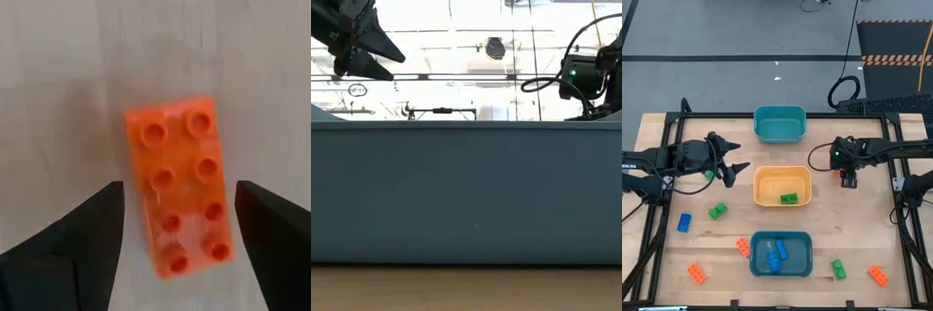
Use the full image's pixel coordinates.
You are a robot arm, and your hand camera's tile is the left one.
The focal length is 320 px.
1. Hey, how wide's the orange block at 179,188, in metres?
About 0.030 metres.
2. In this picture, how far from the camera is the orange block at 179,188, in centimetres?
About 10.9 centimetres.
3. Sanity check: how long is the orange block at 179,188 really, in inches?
About 2.4 inches.
